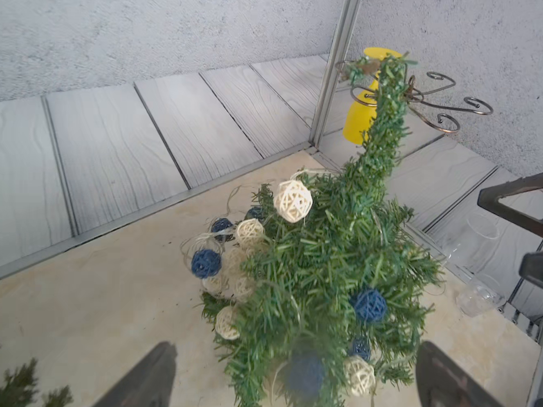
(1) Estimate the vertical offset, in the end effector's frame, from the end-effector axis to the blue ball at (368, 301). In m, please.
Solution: down 0.075 meters
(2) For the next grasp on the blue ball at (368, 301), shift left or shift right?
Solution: right
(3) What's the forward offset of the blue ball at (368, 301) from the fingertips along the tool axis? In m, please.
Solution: 0.087 meters
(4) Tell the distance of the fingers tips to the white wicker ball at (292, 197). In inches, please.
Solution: 4.6 inches
